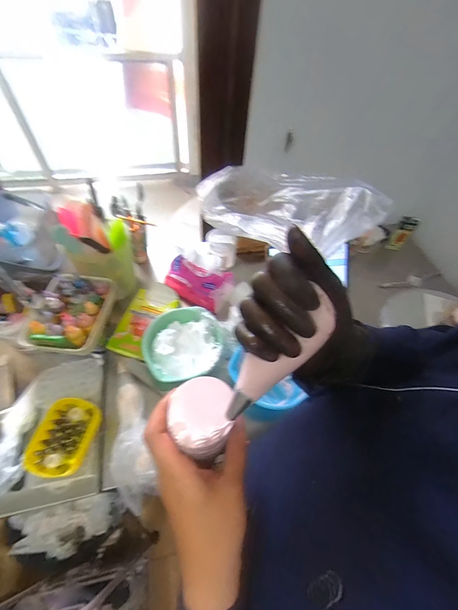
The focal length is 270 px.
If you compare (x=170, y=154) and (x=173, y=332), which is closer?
(x=173, y=332)

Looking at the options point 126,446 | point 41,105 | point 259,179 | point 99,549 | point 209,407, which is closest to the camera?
point 209,407

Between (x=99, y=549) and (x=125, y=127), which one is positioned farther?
(x=125, y=127)

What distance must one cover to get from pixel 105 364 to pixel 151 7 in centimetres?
175.9

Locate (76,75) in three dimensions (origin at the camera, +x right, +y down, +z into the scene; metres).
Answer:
(-0.930, -1.394, 1.630)

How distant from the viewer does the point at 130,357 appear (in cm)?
67.2

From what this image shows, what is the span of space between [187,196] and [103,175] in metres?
0.761

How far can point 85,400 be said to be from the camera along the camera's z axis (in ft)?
1.865

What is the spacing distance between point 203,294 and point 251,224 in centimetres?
45.7

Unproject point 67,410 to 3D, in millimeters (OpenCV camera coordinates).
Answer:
(-332, 216, 550)

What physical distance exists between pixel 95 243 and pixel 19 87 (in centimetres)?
187.5

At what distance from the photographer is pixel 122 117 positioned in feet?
6.058

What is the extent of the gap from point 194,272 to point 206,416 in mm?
541

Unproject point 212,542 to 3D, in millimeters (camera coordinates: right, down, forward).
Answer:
(-12, 180, 204)

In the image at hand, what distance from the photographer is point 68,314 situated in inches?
22.69

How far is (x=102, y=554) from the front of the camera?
0.974m

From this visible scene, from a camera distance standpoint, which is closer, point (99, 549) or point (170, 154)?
point (99, 549)

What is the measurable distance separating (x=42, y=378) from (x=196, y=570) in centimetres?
55.8

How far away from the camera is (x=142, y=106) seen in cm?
175.1

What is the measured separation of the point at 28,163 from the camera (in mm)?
1797

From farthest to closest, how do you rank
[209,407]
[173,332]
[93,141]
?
1. [93,141]
2. [173,332]
3. [209,407]

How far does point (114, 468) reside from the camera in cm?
52.2

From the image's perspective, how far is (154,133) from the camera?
1.897 metres
